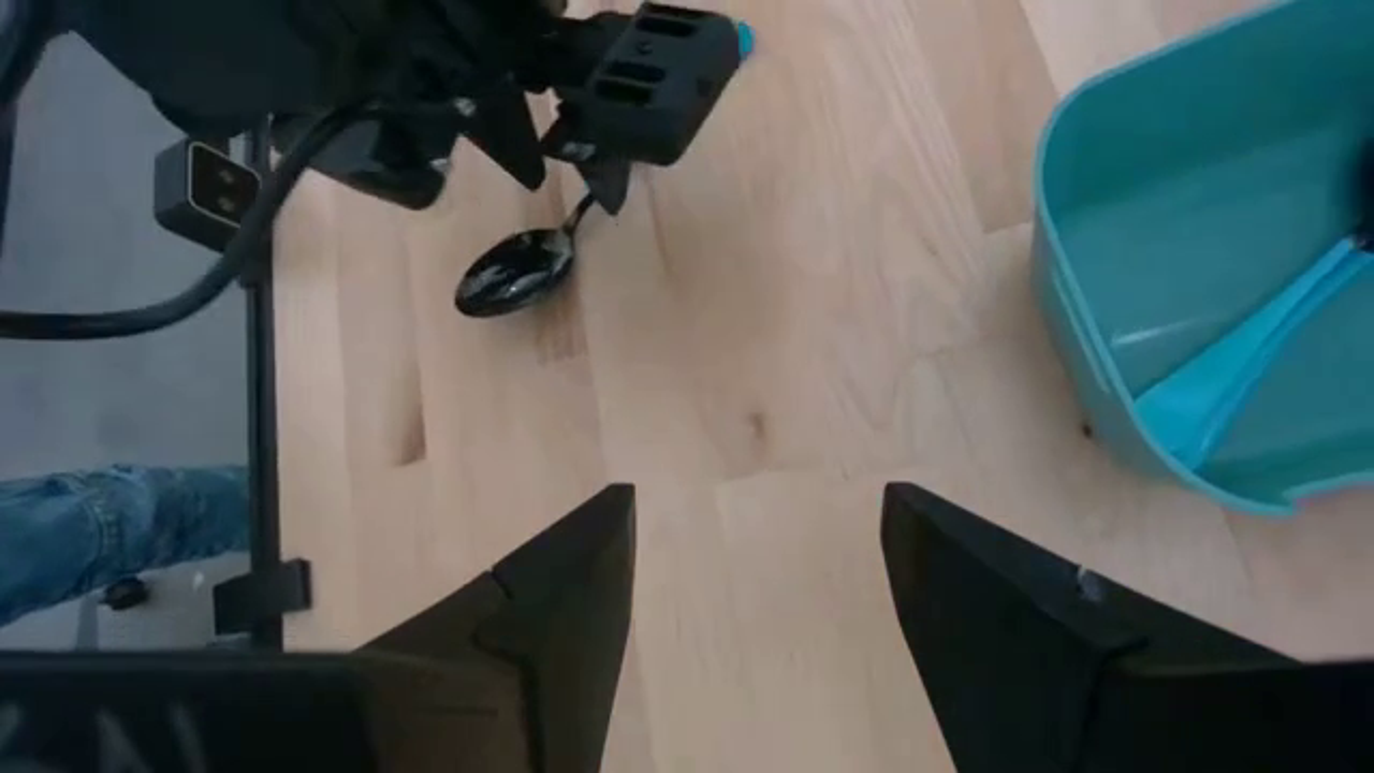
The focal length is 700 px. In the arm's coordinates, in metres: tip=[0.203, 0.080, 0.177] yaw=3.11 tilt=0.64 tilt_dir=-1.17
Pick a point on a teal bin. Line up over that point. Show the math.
Teal bin: at (1199, 149)
Spot straight below the gripper: (855, 531)
Error right in the image ≈ 0.136 m
Error up in the image ≈ 0.140 m
Image right, in the arm's axes = (cos(yaw), sin(yaw)) = (cos(3.11), sin(3.11)) = (-1.000, 0.032)
Image up, in the arm's axes = (-sin(yaw), cos(yaw)) = (-0.032, -1.000)
Move = error right × image right + error up × image up = 0.136 × (-1.000, 0.032) + 0.140 × (-0.032, -1.000) = (-0.140, -0.136) m
New position = tip + move = (0.203, 0.080) + (-0.140, -0.136) = (0.063, -0.056) m
Length of the move = √((-0.140)² + (-0.136)²) = 0.195 m
Lined up before the move (within 0.02 m)? 0.195 ≥ 0.02, so no
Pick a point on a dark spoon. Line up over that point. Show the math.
Dark spoon: at (522, 269)
Spot straight below the gripper: (855, 531)
Error right in the image ≈ -0.147 m
Error up in the image ≈ 0.122 m
Image right, in the arm's axes = (cos(yaw), sin(yaw)) = (cos(3.11), sin(3.11)) = (-1.000, 0.032)
Image up, in the arm's axes = (-sin(yaw), cos(yaw)) = (-0.032, -1.000)
Move = error right × image right + error up × image up = -0.147 × (-1.000, 0.032) + 0.122 × (-0.032, -1.000) = (0.143, -0.127) m
New position = tip + move = (0.203, 0.080) + (0.143, -0.127) = (0.346, -0.047) m
Length of the move = √(0.143² + (-0.127)²) = 0.191 m
Lined up before the move (within 0.02 m)? 0.191 ≥ 0.02, so no
